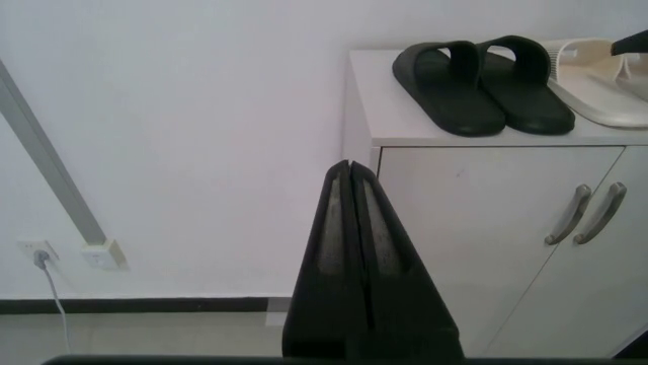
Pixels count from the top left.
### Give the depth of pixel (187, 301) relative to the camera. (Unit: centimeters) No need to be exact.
73

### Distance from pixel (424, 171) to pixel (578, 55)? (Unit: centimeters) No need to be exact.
23

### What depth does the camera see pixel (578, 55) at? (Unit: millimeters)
330

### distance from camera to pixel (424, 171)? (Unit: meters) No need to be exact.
0.26

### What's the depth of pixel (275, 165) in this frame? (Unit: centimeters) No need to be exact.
53

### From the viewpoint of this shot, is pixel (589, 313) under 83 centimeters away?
Yes

